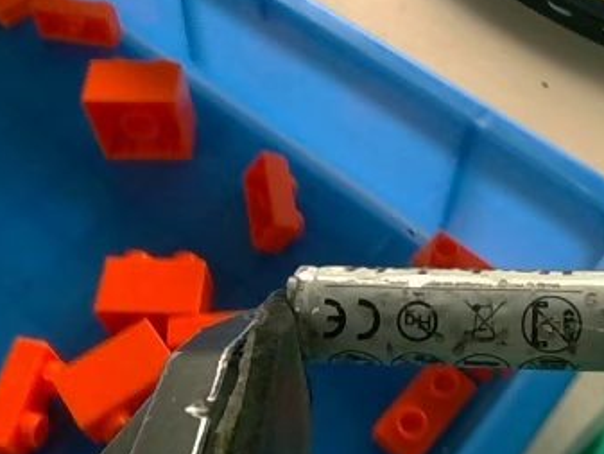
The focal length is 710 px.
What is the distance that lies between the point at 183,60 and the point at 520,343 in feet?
0.66

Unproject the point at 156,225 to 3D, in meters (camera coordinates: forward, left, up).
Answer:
(0.235, 0.046, 0.000)

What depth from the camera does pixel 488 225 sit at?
0.660ft

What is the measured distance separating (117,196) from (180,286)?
0.170 feet

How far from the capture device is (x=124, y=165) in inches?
9.80

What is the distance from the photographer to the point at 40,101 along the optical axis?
26.7 centimetres

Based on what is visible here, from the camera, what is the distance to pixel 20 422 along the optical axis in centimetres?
18.9

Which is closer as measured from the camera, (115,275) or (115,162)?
(115,275)

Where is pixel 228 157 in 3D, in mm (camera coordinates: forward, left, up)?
(248, 25, 24)

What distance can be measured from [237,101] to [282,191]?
4.7cm

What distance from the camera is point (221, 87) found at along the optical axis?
0.26m

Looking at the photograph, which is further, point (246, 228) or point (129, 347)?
point (246, 228)

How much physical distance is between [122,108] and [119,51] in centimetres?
5.5

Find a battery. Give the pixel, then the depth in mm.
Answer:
(465, 318), 94 mm

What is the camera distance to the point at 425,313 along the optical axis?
3.73 inches

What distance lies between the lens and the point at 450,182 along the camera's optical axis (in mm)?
203

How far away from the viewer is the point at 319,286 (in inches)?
3.88
